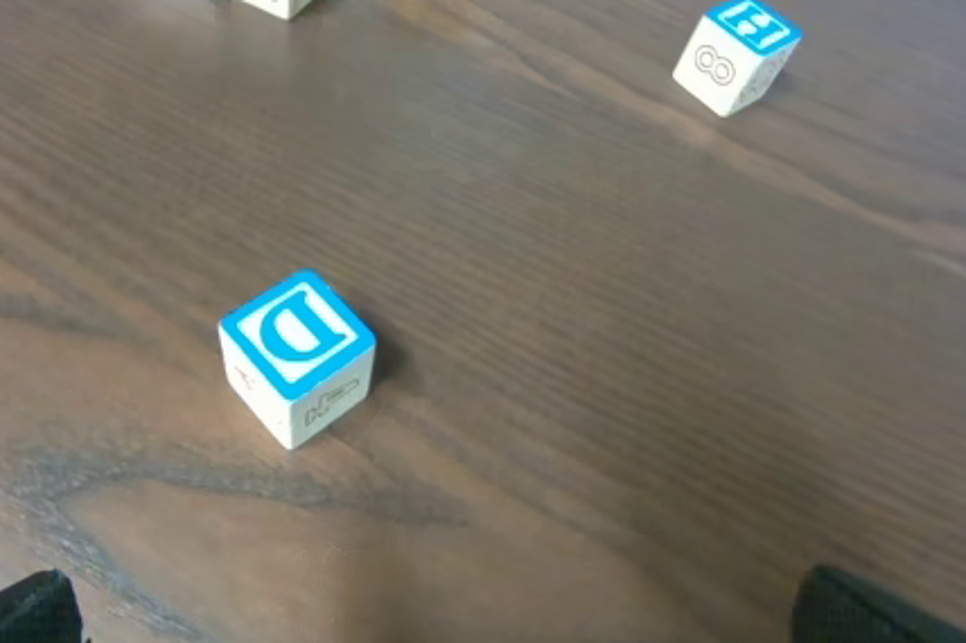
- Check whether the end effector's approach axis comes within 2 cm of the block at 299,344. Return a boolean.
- false
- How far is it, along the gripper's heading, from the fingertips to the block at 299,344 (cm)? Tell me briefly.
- It's 9.5 cm.
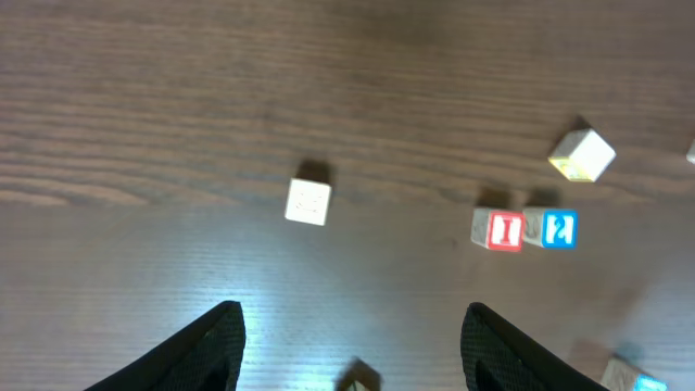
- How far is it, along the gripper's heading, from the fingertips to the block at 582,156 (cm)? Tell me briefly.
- It's 19.7 cm.
